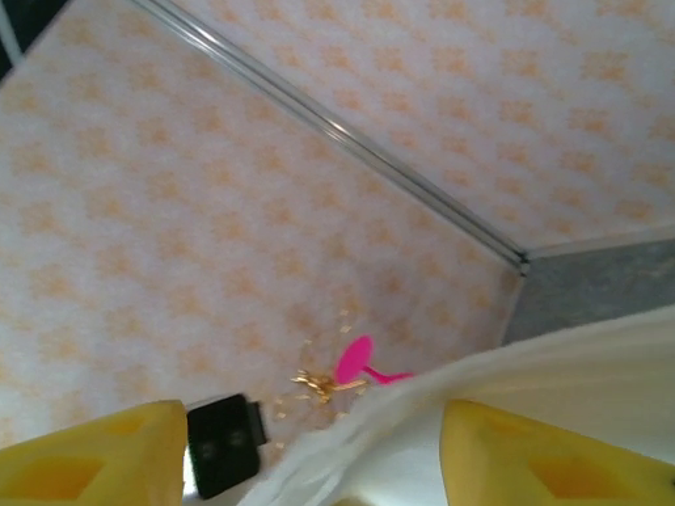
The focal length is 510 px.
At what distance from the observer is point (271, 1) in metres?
0.728

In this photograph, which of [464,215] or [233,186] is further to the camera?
[464,215]

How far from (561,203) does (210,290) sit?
595 mm

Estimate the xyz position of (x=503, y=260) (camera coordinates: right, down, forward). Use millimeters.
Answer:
(338, 14, 1060)

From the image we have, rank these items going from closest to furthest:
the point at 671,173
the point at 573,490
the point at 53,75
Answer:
the point at 573,490 < the point at 671,173 < the point at 53,75

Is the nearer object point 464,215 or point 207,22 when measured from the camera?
point 207,22

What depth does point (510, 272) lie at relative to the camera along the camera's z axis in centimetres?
105.9

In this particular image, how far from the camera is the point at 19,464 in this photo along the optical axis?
6.7 cm

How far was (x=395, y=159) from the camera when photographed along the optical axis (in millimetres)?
959

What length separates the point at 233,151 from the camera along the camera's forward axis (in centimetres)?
86.4

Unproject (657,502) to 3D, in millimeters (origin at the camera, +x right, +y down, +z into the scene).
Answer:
(37, 29, 62)

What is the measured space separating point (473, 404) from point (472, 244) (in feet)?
3.235

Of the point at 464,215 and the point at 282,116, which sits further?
the point at 464,215

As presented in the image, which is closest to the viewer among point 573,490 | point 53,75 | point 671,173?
point 573,490

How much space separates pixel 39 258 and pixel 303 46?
1.680 feet

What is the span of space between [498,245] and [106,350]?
0.743 metres

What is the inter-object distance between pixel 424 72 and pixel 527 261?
0.482m

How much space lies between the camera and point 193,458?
0.778 ft

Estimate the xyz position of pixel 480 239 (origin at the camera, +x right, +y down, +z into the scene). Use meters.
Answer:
(0.283, -0.028, 1.033)

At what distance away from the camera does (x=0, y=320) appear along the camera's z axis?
70.8 centimetres

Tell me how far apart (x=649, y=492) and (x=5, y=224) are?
0.842 m

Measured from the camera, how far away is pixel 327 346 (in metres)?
0.894

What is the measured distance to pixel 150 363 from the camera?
779mm
